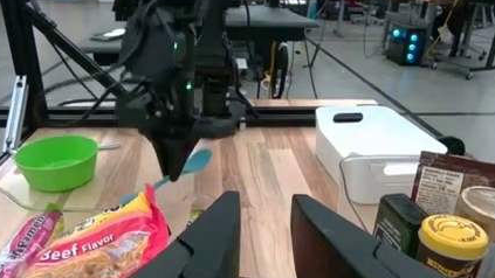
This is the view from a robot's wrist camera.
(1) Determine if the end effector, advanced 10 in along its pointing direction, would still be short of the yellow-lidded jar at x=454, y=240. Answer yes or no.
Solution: no
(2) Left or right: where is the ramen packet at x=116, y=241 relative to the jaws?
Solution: left
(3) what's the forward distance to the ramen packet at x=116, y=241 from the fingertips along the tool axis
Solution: 5.5 in
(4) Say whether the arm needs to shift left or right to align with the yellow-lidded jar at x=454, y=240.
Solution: right
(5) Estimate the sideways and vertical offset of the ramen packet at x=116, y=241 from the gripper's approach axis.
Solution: left: 3.8 in, down: 4.3 in
